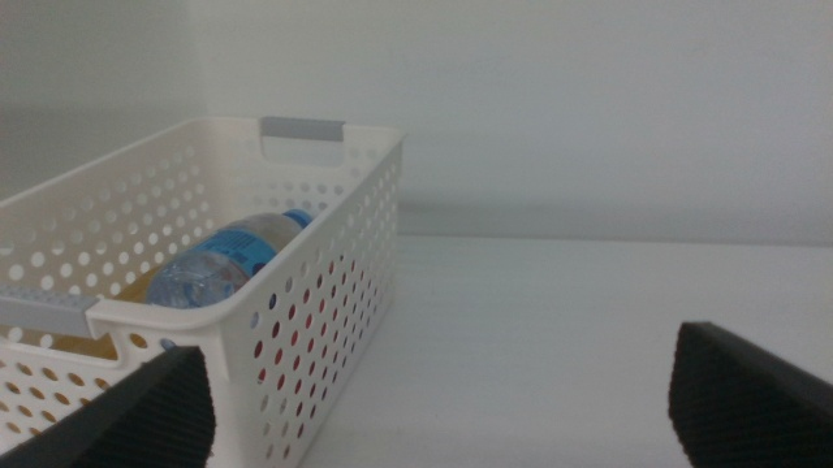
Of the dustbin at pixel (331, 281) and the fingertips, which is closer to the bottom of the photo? the fingertips
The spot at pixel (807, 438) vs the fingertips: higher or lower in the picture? lower
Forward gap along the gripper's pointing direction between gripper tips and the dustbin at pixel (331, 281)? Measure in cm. approximately 19.1 cm
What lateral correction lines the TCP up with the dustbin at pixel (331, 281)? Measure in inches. left 2.0 in
